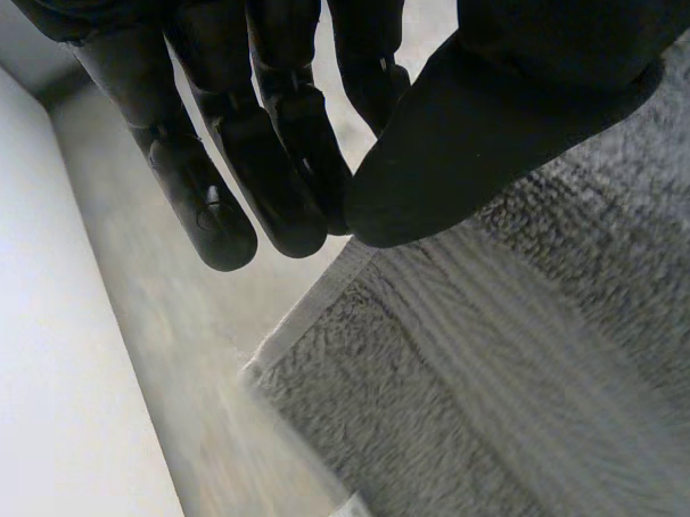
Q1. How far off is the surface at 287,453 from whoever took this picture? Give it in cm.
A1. 58.1

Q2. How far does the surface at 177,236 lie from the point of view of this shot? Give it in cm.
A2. 81.7

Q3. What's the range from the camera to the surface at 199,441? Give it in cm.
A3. 62.0

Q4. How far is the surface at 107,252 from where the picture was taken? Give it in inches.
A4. 33.0

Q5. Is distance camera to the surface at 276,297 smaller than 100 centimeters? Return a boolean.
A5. True

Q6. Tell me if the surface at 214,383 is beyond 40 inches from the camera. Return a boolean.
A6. False

